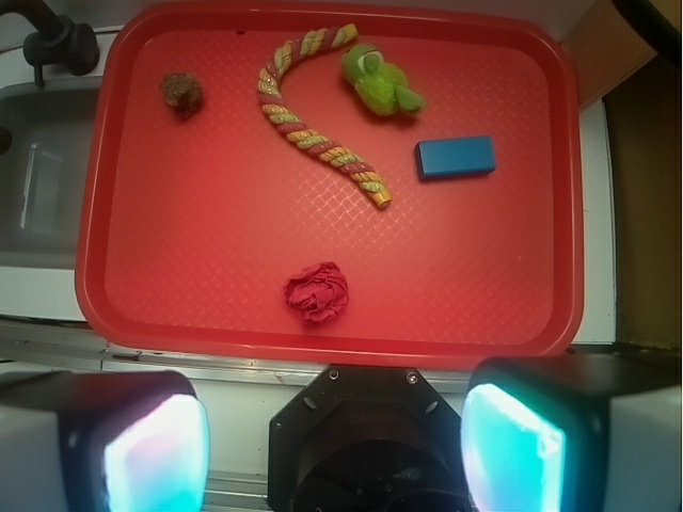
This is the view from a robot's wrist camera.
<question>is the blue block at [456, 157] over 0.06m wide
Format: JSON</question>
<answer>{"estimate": false}</answer>
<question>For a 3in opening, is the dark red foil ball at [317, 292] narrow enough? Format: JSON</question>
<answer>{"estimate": true}</answer>
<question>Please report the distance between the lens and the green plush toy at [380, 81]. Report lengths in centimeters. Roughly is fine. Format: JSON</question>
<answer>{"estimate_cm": 26}</answer>
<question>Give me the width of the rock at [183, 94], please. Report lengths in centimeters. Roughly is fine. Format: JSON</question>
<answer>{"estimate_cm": 3}</answer>
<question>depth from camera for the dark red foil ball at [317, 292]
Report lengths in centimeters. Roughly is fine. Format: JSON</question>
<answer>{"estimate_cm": 25}</answer>
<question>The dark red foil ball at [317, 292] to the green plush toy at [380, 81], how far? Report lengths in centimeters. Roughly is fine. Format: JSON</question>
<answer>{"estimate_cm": 17}</answer>
